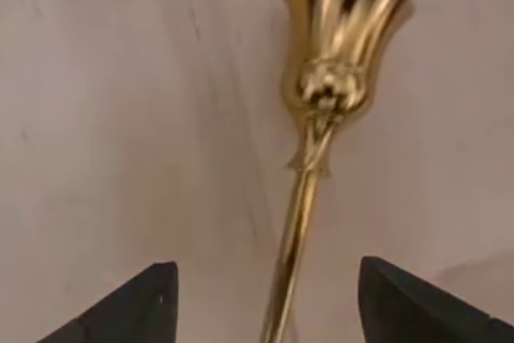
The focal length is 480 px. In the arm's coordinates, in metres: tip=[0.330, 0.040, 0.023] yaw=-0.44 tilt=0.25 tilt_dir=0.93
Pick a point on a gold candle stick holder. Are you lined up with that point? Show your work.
Gold candle stick holder: pixel (296, 223)
Where the gripper would land: (257, 244)
Gap right in the image ≈ 0.010 m
Gap up in the image ≈ 0.008 m
Image right, in the arm's axes = (cos(yaw), sin(yaw)) = (cos(-0.44), sin(-0.44)) = (0.905, -0.426)
Image up, in the arm's axes = (-sin(yaw), cos(yaw)) = (0.426, 0.905)
Move = gap right × image right + gap up × image up = 0.010 × (0.905, -0.426) + 0.008 × (0.426, 0.905) = (0.012, 0.003) m
Goal = tip + move = (0.330, 0.040) + (0.012, 0.003) = (0.342, 0.043) m
Length of the move = √(0.012² + 0.003²) = 0.012 m
Lined up (within 0.02 m)? 0.012 < 0.02, so yes
